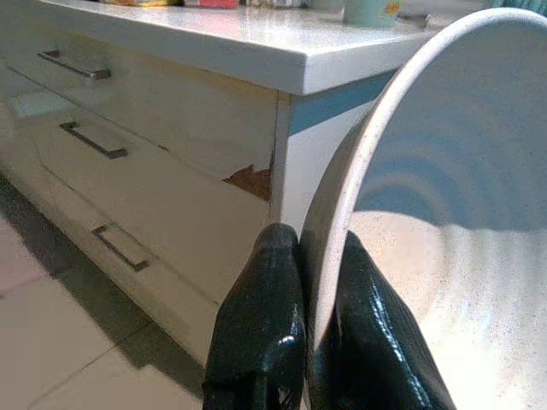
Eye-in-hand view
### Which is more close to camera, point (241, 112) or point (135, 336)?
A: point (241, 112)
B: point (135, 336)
A: point (241, 112)

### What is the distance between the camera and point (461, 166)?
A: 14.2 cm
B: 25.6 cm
A: 14.2 cm

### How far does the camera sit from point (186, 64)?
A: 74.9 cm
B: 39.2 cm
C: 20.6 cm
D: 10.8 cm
B: 39.2 cm

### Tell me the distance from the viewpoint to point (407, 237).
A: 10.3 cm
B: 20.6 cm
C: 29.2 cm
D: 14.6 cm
D: 14.6 cm

